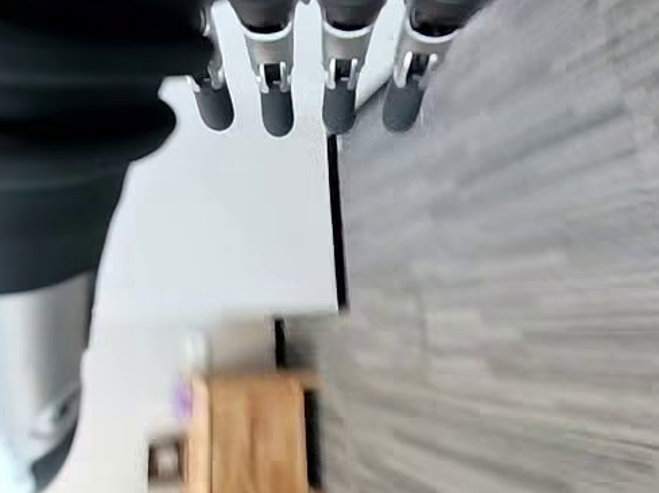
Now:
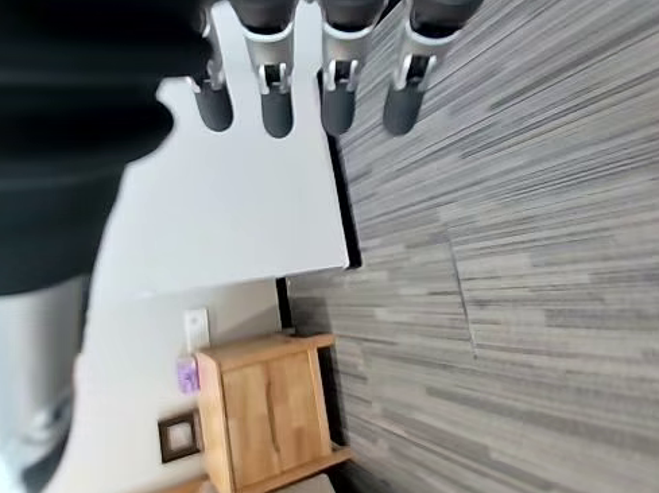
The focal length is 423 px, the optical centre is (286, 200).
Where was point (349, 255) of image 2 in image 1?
[339, 302]
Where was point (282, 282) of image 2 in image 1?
[280, 323]
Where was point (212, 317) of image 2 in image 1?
[210, 343]
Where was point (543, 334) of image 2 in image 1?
[486, 383]
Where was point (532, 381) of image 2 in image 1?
[477, 427]
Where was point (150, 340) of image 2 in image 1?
[152, 363]
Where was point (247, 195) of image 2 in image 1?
[251, 239]
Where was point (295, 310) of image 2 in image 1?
[289, 351]
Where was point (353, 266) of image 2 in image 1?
[341, 308]
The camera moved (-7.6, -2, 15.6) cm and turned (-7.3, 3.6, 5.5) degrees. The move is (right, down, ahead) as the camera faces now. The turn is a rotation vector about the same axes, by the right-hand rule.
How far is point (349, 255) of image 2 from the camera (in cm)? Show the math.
Match in image 1: (339, 302)
Lens distortion: small
With the camera's turn undone = (339, 302) rotated by (7.3, -3.6, -5.5) degrees = (318, 242)
Parallax in x = 318 - 349 = -31 px
Pixels from centre = 318 - 286 = 32 px
Depth = (focal length · move right - pixels from centre · move ahead) / parallax = (423 · (-7.6) - 32 · 15.6) / (-31) = (-3214.8 - 499.2) / (-31) = -3714 / (-31) = 119.8 cm
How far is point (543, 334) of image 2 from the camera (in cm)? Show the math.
Match in image 1: (486, 383)
Lens distortion: small
With the camera's turn undone = (486, 383) rotated by (7.3, -3.6, -5.5) degrees = (460, 301)
Parallax in x = 460 - 543 = -83 px
Pixels from centre = 460 - 286 = 174 px
Depth = (focal length · move right - pixels from centre · move ahead) / parallax = (423 · (-7.6) - 174 · 15.6) / (-83) = (-3214.8 - 2714.4) / (-83) = -5929.2 / (-83) = 71.4 cm
